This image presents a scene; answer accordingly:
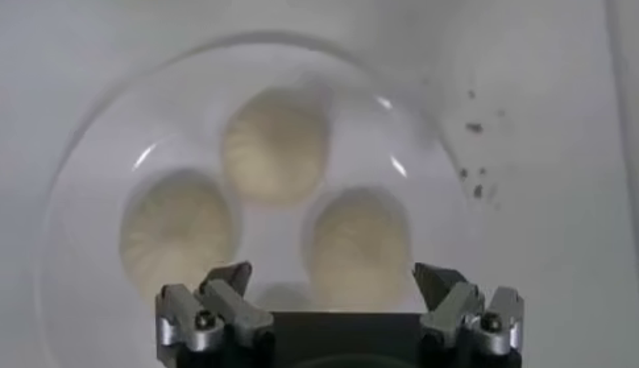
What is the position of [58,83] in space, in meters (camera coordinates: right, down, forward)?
(-0.193, -0.074, 0.311)

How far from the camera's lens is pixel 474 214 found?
345mm

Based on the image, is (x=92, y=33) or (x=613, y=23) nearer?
(x=92, y=33)

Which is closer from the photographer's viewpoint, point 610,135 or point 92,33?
point 92,33

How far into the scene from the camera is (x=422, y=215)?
0.337 meters

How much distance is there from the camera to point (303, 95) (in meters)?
0.321

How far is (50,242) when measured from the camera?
0.959 feet

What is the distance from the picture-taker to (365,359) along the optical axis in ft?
0.460

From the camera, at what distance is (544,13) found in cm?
36.4

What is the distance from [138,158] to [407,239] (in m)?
0.209

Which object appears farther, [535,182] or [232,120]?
[535,182]

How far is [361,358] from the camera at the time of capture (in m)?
0.141

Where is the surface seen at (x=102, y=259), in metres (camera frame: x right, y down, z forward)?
(-0.154, 0.053, 0.304)

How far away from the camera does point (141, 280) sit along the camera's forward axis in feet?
1.017

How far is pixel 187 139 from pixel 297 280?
0.132 metres

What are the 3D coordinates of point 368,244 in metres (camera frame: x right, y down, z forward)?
(0.037, 0.046, 0.334)

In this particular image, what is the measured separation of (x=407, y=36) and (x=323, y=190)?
0.143m

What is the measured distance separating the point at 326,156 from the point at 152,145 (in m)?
0.128

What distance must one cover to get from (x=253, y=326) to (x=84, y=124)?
0.241 meters

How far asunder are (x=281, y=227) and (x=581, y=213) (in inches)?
9.81

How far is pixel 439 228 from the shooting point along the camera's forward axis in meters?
0.338
